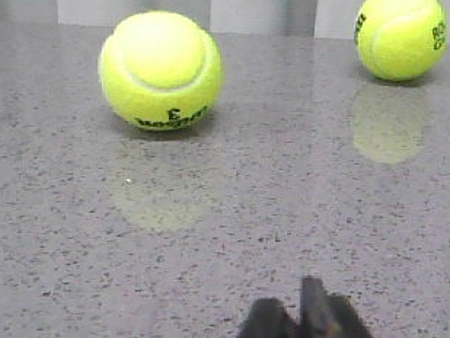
What's the z-distance of the ball located at 160,75 from the camera? A rough figure will do. Reply in plain English.
=> The picture puts the ball located at 160,75 at a depth of 38 cm.
Confirm or deny: the ball located at 160,75 is wider than 9 cm. (yes/no)
=> no
